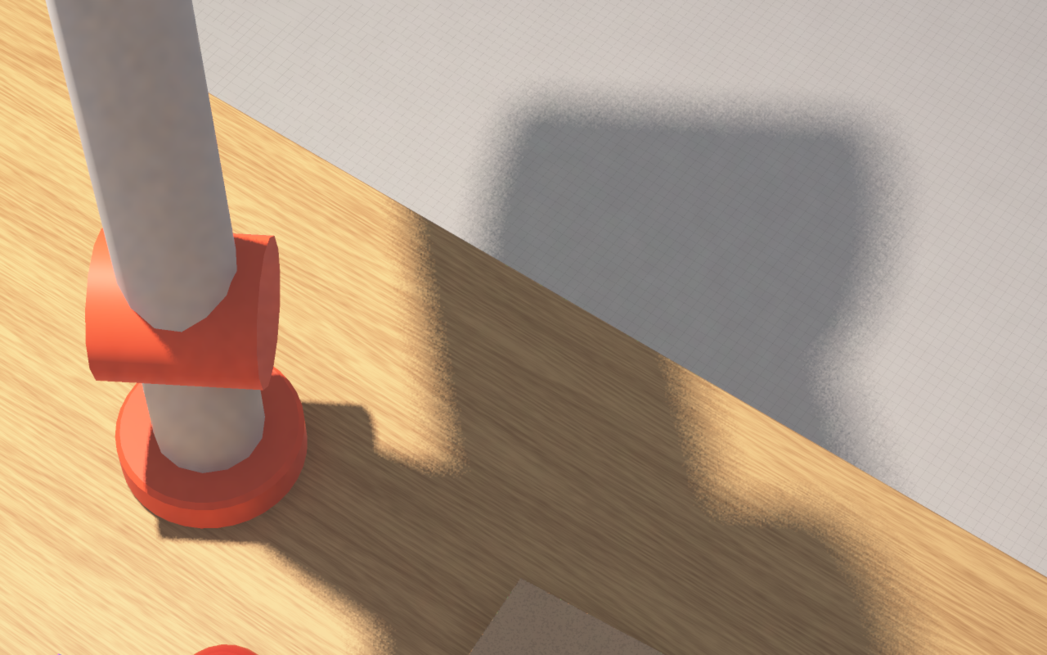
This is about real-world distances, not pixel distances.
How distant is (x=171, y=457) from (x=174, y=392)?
0.102 meters

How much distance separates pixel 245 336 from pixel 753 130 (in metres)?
1.308

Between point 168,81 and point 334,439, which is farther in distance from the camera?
point 334,439

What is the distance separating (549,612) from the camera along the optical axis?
177.0cm

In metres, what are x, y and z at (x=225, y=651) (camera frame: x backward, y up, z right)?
(-1.707, -0.224, -0.206)

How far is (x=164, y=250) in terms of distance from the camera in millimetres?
1585

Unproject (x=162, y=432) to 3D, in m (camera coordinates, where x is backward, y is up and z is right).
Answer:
(-1.798, -0.077, -0.263)

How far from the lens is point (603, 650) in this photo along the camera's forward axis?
5.753ft

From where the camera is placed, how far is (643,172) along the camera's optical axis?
283.5 centimetres

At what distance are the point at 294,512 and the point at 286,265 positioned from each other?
227 mm

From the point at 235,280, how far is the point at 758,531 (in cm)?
44.5

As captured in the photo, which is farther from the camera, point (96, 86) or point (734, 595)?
point (734, 595)

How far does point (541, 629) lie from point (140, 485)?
0.317 m

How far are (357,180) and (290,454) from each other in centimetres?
28.6

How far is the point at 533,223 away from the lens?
2794mm

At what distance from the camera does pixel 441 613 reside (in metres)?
1.796

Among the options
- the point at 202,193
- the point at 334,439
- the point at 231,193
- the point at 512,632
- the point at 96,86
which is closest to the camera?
the point at 96,86

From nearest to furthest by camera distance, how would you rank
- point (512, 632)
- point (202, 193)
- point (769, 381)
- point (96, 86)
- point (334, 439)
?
point (96, 86) → point (202, 193) → point (512, 632) → point (334, 439) → point (769, 381)

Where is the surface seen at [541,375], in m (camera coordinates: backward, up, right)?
(-1.911, -0.037, 0.014)

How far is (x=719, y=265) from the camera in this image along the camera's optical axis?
276.1 centimetres

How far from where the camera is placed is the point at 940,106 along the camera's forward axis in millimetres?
2887

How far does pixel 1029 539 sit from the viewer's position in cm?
256.5
